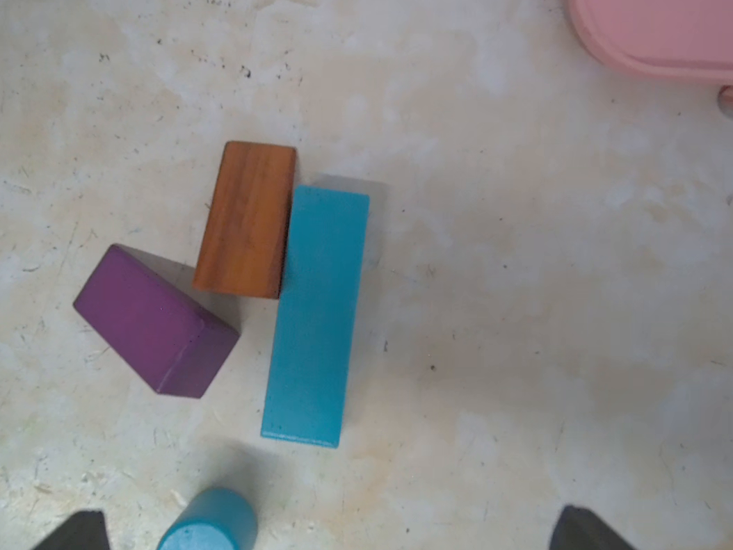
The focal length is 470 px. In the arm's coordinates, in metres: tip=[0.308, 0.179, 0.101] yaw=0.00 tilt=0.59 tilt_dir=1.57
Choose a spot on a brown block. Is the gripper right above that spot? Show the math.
Brown block: pixel (239, 267)
Spot straight below the gripper: (337, 431)
Error right in the image ≈ -0.036 m
Error up in the image ≈ 0.054 m
Image right, in the arm's axes = (cos(yaw), sin(yaw)) = (cos(0.00), sin(0.00)) = (1.000, 0.000)
Image up, in the arm's axes = (-sin(yaw), cos(yaw)) = (0.000, 1.000)
Move = error right · image right + error up · image up = -0.036 · (1.000, 0.000) + 0.054 · (0.000, 1.000) = (-0.036, 0.054) m
Target = tip + move = (0.308, 0.179) + (-0.036, 0.054) = (0.272, 0.233) m
Distance to move = √((-0.036)² + 0.054²) = 0.065 m
Lined up (within 0.02 m)? 0.065 ≥ 0.02, so no
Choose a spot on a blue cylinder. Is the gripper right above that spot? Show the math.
Blue cylinder: pixel (206, 545)
Spot straight below the gripper: (337, 431)
Error right in the image ≈ -0.042 m
Error up in the image ≈ -0.031 m
Image right, in the arm's axes = (cos(yaw), sin(yaw)) = (cos(0.00), sin(0.00)) = (1.000, 0.000)
Image up, in the arm's axes = (-sin(yaw), cos(yaw)) = (0.000, 1.000)
Move = error right · image right + error up · image up = -0.042 · (1.000, 0.000) + (-0.031) · (0.000, 1.000) = (-0.042, -0.031) m
Target = tip + move = (0.308, 0.179) + (-0.042, -0.031) = (0.266, 0.148) m
Distance to move = √((-0.042)² + (-0.031)²) = 0.052 m
Lined up (within 0.02 m)? 0.052 ≥ 0.02, so no
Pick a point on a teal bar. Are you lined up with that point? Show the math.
Teal bar: pixel (327, 223)
Spot straight below the gripper: (337, 431)
Error right in the image ≈ -0.004 m
Error up in the image ≈ 0.071 m
Image right, in the arm's axes = (cos(yaw), sin(yaw)) = (cos(0.00), sin(0.00)) = (1.000, 0.000)
Image up, in the arm's axes = (-sin(yaw), cos(yaw)) = (0.000, 1.000)
Move = error right · image right + error up · image up = -0.004 · (1.000, 0.000) + 0.071 · (0.000, 1.000) = (-0.004, 0.071) m
Target = tip + move = (0.308, 0.179) + (-0.004, 0.071) = (0.304, 0.250) m
Distance to move = √((-0.004)² + 0.071²) = 0.071 m
Lined up (within 0.02 m)? 0.071 ≥ 0.02, so no
